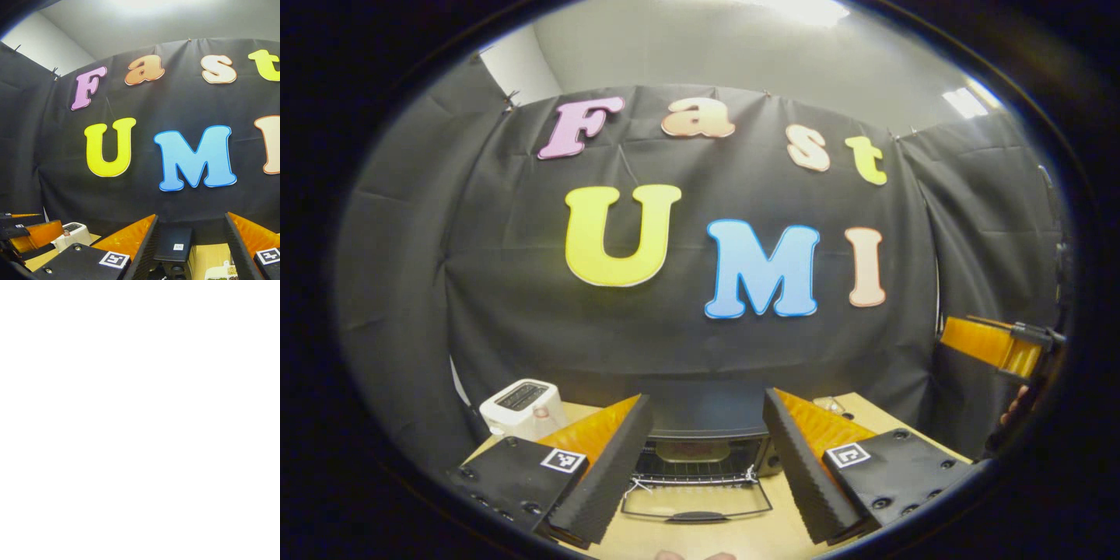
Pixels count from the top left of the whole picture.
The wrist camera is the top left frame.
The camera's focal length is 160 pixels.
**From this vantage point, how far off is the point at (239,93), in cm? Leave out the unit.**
59.8

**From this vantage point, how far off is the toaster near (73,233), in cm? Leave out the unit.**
51.7

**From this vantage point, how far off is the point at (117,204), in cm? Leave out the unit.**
72.4

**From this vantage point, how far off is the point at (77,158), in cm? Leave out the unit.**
85.1

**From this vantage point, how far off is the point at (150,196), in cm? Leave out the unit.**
67.0

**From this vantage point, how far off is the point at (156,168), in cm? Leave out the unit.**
67.8

